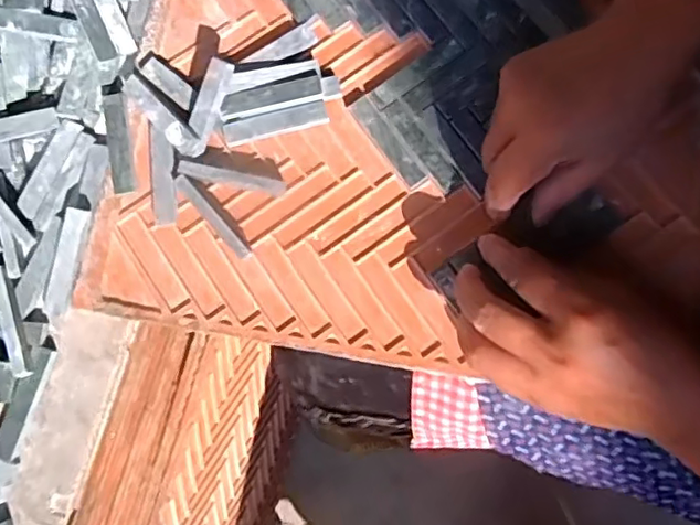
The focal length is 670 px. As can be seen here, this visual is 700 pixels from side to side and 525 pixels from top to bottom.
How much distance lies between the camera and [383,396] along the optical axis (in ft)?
1.536

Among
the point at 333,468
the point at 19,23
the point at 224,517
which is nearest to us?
the point at 19,23

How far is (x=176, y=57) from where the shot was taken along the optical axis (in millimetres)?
404

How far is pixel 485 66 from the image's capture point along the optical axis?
0.392m

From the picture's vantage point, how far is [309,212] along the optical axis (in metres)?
0.392

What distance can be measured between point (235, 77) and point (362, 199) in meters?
0.104

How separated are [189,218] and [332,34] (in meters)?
0.143

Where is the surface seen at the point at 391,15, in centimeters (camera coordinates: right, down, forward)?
(2.5, -15.1, 39.3)

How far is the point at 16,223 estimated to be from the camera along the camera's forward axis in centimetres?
38.0

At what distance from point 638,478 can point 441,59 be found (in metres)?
0.286

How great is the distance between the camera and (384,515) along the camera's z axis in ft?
2.741

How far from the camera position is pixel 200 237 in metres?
0.393

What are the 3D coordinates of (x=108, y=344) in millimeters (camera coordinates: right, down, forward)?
(-140, 46, 393)

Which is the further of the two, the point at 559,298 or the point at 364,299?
the point at 364,299

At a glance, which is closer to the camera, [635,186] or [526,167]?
[526,167]

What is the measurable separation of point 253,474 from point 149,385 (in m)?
0.221

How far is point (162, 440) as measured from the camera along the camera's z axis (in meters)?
0.555

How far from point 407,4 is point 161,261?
214mm

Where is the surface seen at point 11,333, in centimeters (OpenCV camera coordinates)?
(-18.9, 3.8, 37.6)

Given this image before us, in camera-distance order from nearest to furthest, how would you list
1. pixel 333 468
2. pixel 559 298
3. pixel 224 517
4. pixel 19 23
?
pixel 559 298
pixel 19 23
pixel 224 517
pixel 333 468

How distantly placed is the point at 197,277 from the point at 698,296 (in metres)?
0.282

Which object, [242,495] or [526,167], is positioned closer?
[526,167]

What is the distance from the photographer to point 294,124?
38.9 cm
